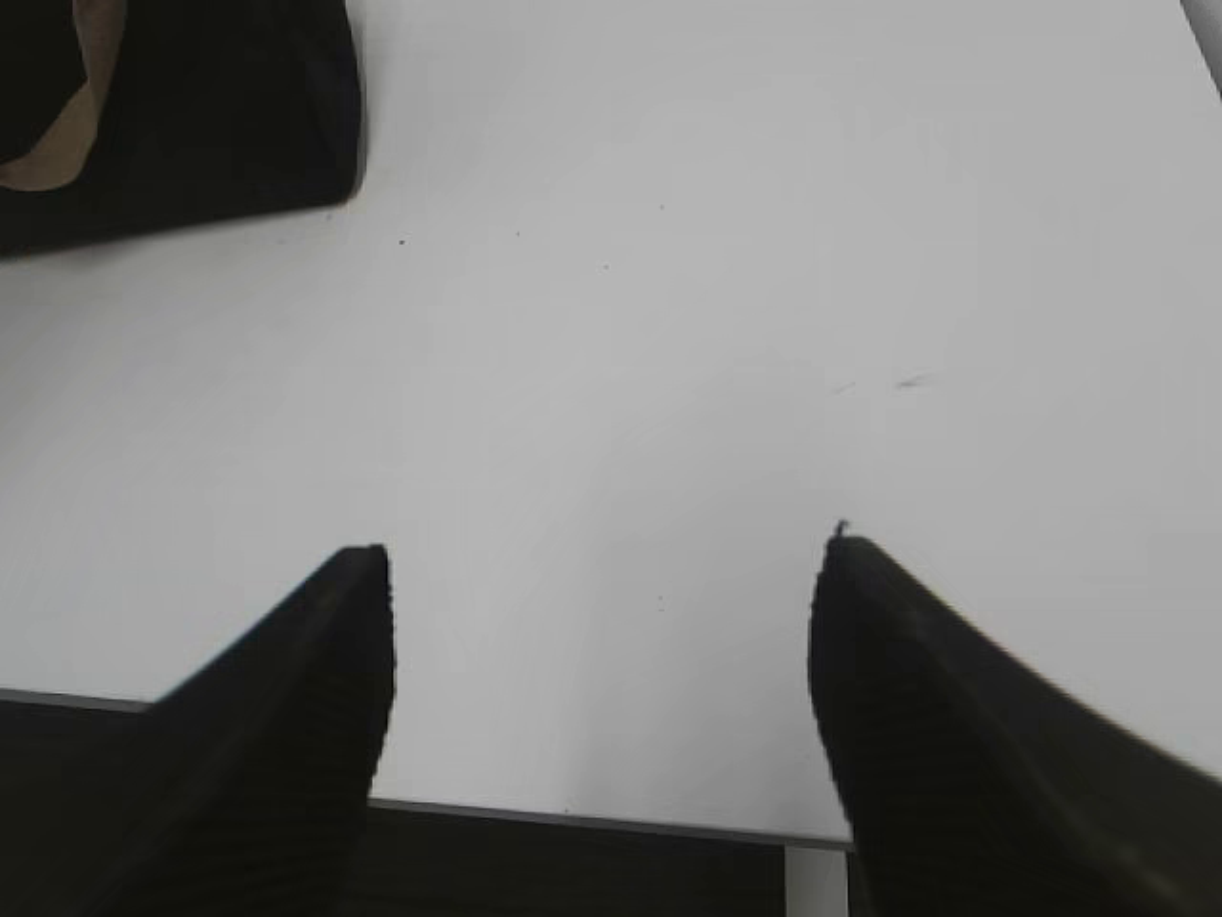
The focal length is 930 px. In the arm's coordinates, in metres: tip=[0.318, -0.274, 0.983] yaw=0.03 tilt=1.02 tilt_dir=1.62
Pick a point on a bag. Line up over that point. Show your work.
Bag: pixel (212, 115)
Where the gripper would land: (618, 870)
Offset right in the picture ≈ -0.165 m
Offset up in the picture ≈ 0.286 m
Picture right, in the arm's axes = (cos(yaw), sin(yaw)) = (cos(0.03), sin(0.03)) = (1.000, 0.030)
Picture up, in the arm's axes = (-sin(yaw), cos(yaw)) = (-0.030, 1.000)
Move = offset right · picture right + offset up · picture up = -0.165 · (1.000, 0.030) + 0.286 · (-0.030, 1.000) = (-0.174, 0.281) m
Goal = tip + move = (0.318, -0.274) + (-0.174, 0.281) = (0.144, 0.007) m
Length of the move = √((-0.174)² + 0.281²) = 0.331 m
Lined up before moving (within 0.02 m)? 0.331 ≥ 0.02, so no
